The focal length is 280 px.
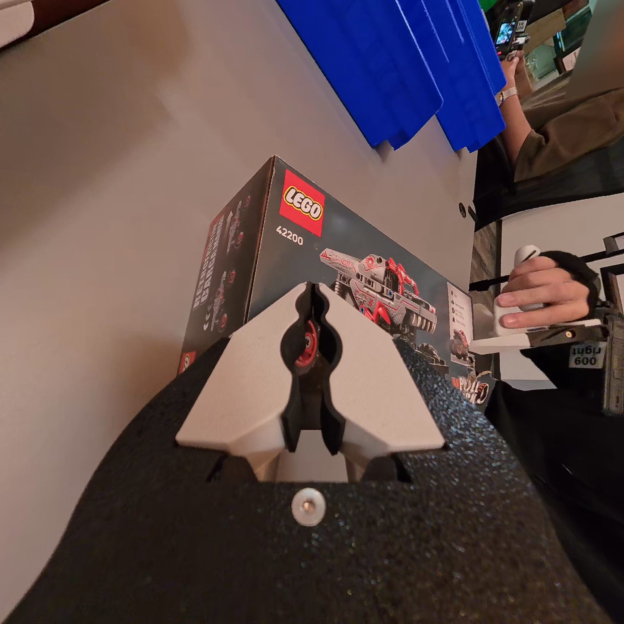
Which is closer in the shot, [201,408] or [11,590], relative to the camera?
[201,408]

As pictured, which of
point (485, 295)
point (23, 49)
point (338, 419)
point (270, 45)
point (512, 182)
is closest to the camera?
point (338, 419)

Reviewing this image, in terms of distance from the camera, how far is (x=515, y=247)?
3216mm

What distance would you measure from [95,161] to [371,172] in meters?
0.320

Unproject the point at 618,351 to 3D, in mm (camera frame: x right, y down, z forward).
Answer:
(322, 42, 293)

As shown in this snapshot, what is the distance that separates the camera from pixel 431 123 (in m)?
0.580

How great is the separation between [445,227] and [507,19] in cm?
76.4

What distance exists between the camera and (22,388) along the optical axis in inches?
5.43

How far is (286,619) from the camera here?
3.8 cm

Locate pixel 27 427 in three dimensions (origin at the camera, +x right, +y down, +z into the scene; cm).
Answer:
(-14.2, 5.7, 13.7)

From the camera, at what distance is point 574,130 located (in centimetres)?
83.3

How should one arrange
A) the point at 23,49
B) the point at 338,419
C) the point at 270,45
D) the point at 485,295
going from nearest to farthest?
the point at 338,419 < the point at 23,49 < the point at 270,45 < the point at 485,295

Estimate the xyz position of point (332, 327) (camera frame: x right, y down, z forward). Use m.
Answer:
(0.008, 0.006, 0.102)

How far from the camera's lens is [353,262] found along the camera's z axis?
176 millimetres

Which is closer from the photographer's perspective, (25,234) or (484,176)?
(25,234)

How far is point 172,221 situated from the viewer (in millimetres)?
200

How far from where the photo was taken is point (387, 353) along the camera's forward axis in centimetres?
9.1

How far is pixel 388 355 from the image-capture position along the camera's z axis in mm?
90

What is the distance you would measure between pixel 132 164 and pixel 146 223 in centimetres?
4.1

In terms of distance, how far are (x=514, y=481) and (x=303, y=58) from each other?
43.4 centimetres

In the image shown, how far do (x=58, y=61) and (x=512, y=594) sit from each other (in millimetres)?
298

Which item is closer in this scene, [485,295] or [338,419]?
[338,419]

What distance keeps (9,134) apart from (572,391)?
53.7 cm
